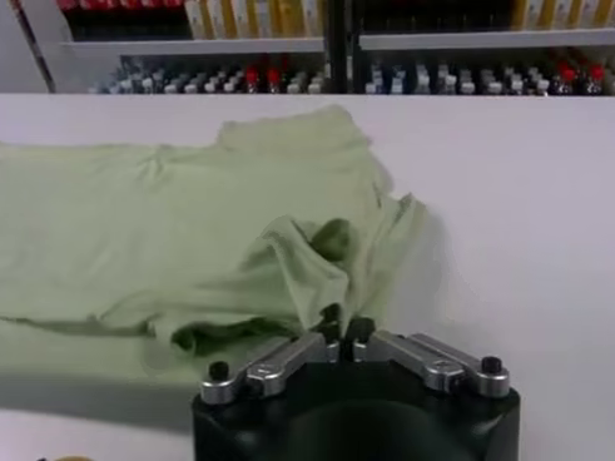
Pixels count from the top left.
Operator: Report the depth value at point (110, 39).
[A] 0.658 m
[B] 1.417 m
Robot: B
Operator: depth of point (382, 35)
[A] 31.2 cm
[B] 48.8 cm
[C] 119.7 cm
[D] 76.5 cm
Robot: C
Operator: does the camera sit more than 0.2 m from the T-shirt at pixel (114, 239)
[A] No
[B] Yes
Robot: B
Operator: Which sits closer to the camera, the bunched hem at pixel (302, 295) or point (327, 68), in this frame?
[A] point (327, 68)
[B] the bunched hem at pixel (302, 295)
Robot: B
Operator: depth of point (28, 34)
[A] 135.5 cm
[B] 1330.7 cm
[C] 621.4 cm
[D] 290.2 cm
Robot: A
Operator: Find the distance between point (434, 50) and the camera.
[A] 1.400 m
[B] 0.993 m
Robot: A
